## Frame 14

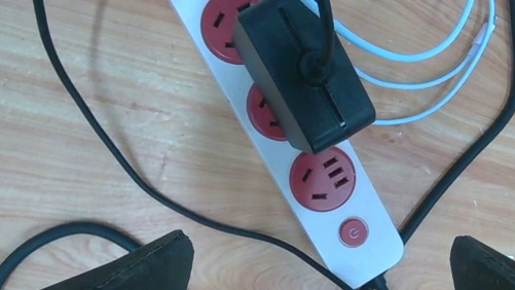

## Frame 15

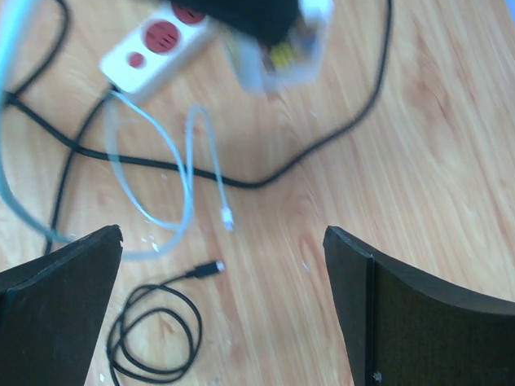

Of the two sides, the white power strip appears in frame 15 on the left.
